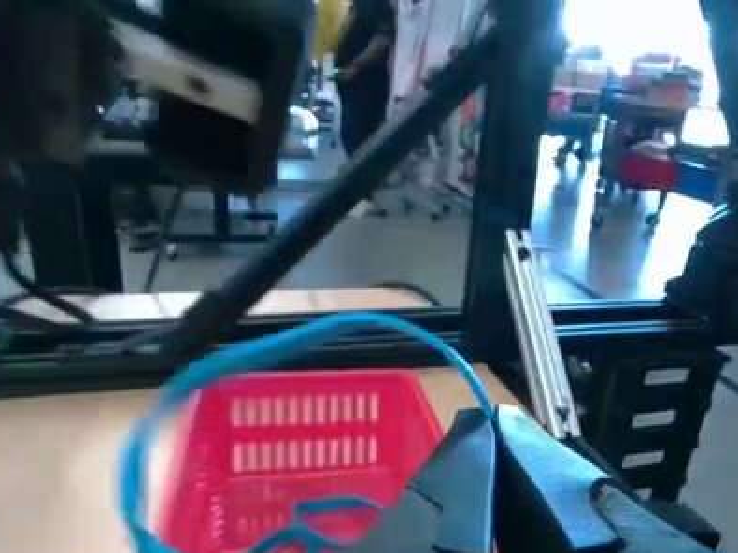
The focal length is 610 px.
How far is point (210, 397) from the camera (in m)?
0.296
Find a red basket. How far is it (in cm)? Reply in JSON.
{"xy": [312, 436], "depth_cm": 31.8}
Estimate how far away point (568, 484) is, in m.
0.076
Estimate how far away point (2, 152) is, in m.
0.152
